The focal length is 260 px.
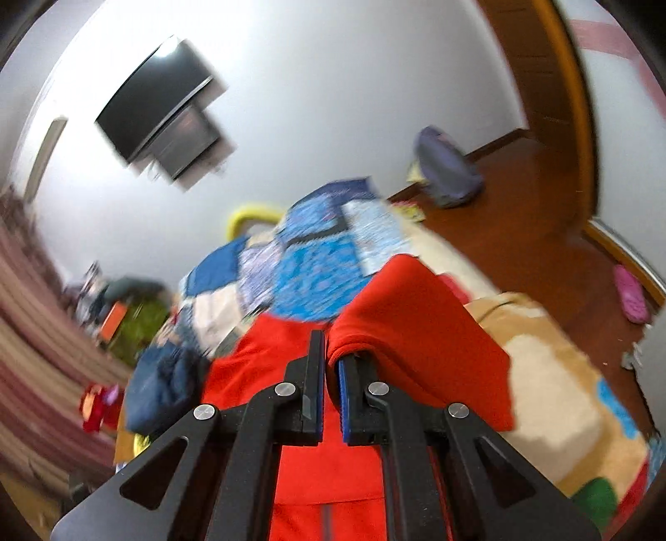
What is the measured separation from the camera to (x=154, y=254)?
1491mm

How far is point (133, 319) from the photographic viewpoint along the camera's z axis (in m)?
1.356

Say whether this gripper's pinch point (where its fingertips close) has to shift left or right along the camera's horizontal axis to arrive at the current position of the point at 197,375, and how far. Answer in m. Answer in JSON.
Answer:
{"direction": "left", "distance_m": 0.286}

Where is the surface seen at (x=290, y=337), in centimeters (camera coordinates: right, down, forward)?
(-5.8, 10.3, 41.5)

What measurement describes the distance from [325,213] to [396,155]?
3.174ft

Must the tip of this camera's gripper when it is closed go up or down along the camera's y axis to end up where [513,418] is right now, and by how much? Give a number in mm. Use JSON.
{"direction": "down", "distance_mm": 114}

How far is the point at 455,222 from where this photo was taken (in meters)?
1.157

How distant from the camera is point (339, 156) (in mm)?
1336

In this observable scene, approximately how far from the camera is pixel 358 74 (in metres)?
1.056

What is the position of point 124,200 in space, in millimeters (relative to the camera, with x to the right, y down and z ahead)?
(-1300, -482, 1226)

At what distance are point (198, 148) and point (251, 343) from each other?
1175 mm

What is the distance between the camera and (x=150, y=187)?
48.53 inches

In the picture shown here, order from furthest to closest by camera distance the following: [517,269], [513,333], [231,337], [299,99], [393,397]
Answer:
[299,99] > [517,269] > [231,337] > [513,333] > [393,397]

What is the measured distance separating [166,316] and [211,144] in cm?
129.7

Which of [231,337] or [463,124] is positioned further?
[463,124]

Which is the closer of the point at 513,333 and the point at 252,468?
the point at 252,468

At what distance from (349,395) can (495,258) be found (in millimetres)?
1080

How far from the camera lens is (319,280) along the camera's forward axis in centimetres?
56.9

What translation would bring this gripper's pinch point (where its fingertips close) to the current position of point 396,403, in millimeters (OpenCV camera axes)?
(20, 2, -62)

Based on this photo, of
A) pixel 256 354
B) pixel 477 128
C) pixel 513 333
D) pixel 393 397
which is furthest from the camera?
pixel 477 128

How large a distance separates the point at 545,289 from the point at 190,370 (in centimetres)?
112.0

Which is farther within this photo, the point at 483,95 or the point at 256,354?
the point at 483,95

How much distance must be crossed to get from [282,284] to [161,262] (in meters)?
1.421

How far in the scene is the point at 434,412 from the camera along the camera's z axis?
0.217 feet

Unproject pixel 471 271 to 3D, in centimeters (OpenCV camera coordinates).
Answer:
(29.7, -0.6, 46.3)

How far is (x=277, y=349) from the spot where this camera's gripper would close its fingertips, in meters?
0.298

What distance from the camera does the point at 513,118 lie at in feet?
3.985
